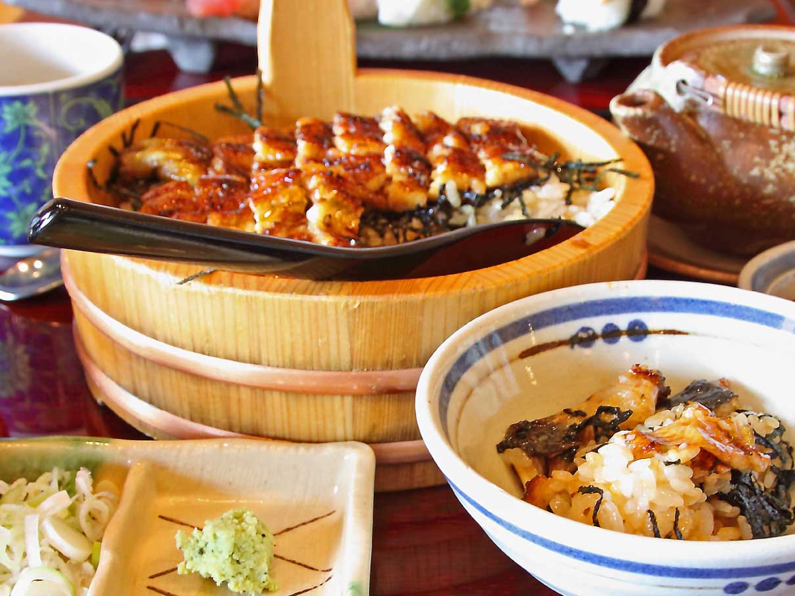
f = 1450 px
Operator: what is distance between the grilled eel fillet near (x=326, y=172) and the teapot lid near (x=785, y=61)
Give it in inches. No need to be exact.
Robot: Around 6 inches.
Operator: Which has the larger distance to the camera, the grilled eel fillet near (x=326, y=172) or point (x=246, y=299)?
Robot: The grilled eel fillet near (x=326, y=172).
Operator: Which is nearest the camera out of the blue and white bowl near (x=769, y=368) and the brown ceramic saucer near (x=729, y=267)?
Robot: The blue and white bowl.
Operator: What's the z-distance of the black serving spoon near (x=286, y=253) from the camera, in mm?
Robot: Around 397 millimetres.
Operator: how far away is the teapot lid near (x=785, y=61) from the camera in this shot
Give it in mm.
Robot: Around 493 millimetres.
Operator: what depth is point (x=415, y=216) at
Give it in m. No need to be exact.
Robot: Around 0.48 metres.
